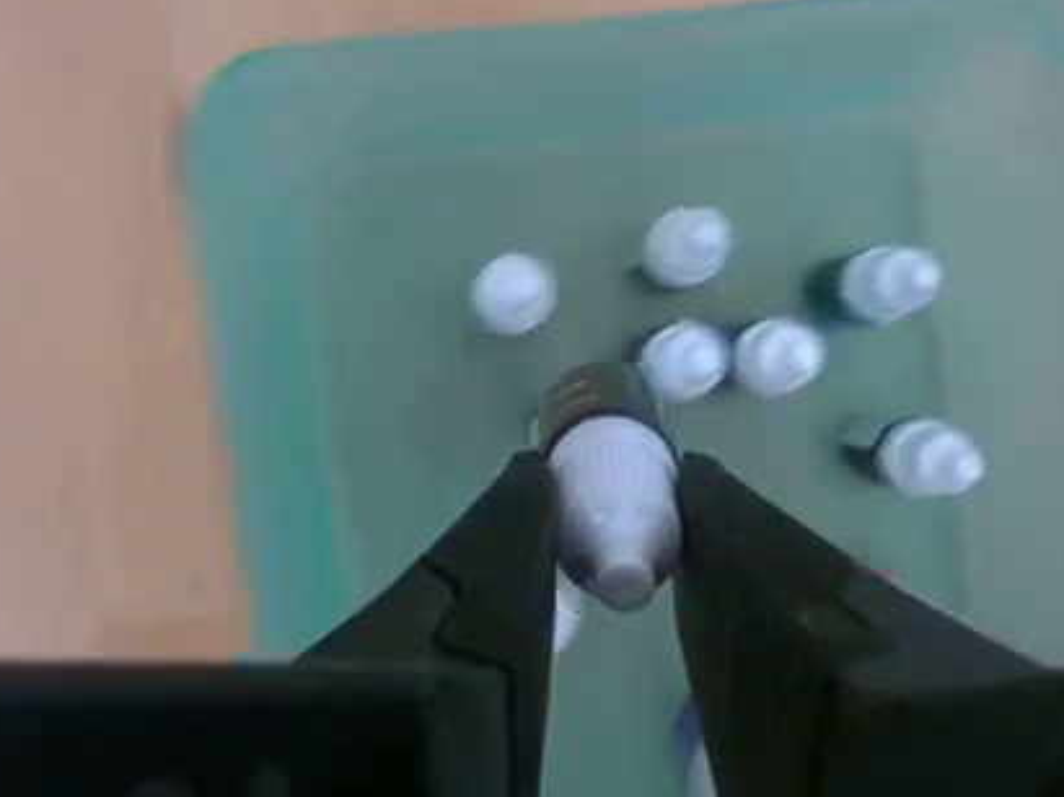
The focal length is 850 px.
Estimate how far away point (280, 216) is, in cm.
22.5
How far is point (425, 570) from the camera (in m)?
0.07
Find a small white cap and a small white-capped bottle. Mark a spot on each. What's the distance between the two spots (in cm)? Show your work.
Small white cap: at (777, 345), depth ≈ 19.0 cm
Small white-capped bottle: at (891, 272), depth ≈ 19.1 cm
Offset across the image ≈ 3.1 cm
Depth offset = 19.1 − 19.0 = 0.1 cm
Total distance = √(offset across the image² + depth offset²) = √(3.1² + 0.1²) = 3.1 cm
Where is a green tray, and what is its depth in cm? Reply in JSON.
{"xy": [904, 115], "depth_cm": 22.9}
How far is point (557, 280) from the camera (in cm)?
22.7
